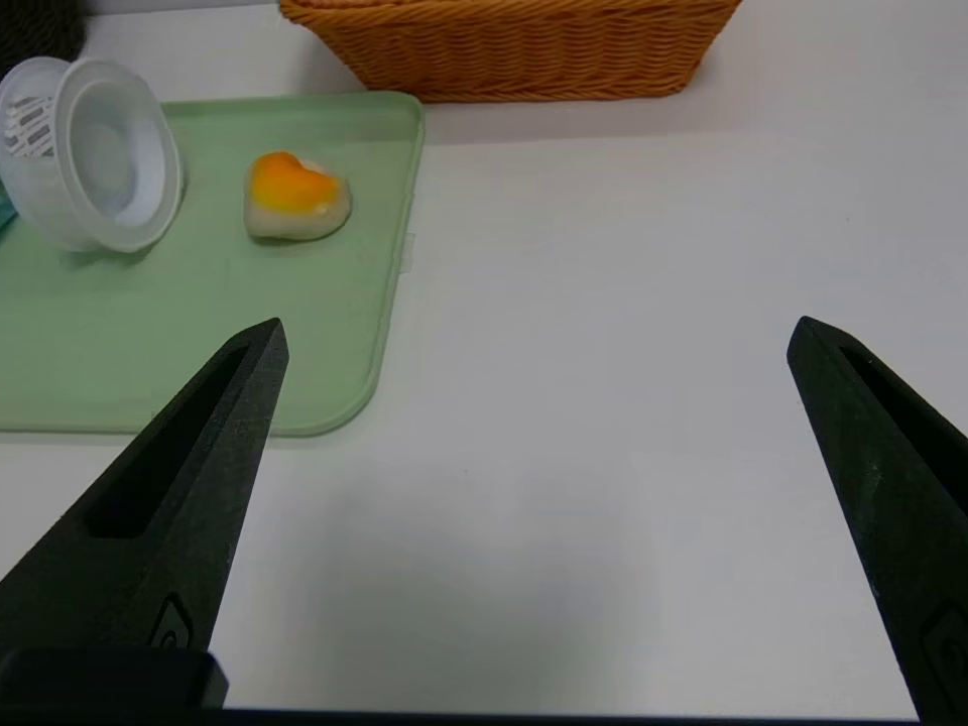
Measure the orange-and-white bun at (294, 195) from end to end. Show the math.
Real span ≈ 5.7 cm
Endpoints: (245, 192), (349, 200)
Apparent span = sqrt((349 - 245)^2 + (200 - 192)^2) = 104 px
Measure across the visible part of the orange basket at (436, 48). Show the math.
Real span ≈ 23.4 cm
Endpoints: (333, 50), (705, 50)
Apparent span = 705 - 333 = 372 px
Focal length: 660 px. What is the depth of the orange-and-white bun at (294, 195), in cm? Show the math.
Depth = focal length * real span / apparent span = 660 * 5.7 / 104 = 36.2 cm
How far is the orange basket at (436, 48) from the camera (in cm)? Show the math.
Depth = focal length * real span / apparent span = 660 * 23.4 / 372 = 41.5 cm
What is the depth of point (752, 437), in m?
0.292
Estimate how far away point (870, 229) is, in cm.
35.4
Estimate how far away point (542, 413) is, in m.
0.310
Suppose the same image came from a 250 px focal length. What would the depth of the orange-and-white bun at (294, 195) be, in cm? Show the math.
Depth = focal length * real span / apparent span = 250 * 5.7 / 104 = 13.7 cm
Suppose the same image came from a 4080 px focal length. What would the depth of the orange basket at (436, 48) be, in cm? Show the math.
Depth = focal length * real span / apparent span = 4080 * 23.4 / 372 = 256.6 cm
